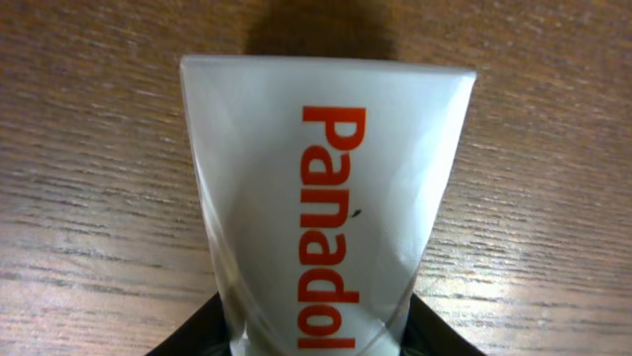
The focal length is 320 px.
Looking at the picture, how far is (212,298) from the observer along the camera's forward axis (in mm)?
78

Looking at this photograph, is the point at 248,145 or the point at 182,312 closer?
the point at 248,145

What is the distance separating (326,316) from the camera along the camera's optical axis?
65 millimetres

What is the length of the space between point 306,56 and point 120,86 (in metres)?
0.048

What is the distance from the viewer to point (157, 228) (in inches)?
3.73

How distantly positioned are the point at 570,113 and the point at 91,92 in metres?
0.134

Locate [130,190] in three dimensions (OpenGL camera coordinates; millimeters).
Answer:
(-53, -4, -91)

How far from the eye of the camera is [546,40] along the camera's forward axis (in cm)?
8.7

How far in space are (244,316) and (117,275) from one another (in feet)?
0.183

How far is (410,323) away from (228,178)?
49 mm

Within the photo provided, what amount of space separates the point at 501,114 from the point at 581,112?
0.084 feet

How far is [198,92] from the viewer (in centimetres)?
5.6

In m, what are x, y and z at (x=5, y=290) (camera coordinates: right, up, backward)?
(-0.094, -0.034, -0.097)

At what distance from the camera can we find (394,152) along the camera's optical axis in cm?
5.8

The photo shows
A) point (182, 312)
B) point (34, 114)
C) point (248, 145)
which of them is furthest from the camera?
point (182, 312)

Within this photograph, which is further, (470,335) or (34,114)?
(470,335)

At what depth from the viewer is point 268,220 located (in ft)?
0.197

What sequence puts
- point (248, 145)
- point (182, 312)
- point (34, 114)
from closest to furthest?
point (248, 145) → point (34, 114) → point (182, 312)

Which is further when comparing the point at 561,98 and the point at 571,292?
the point at 571,292

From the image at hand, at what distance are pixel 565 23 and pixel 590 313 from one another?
106 mm

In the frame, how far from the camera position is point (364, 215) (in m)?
0.060

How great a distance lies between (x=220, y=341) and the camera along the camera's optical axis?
70 millimetres

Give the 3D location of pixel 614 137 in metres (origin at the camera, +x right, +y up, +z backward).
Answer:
(0.093, 0.013, -0.098)
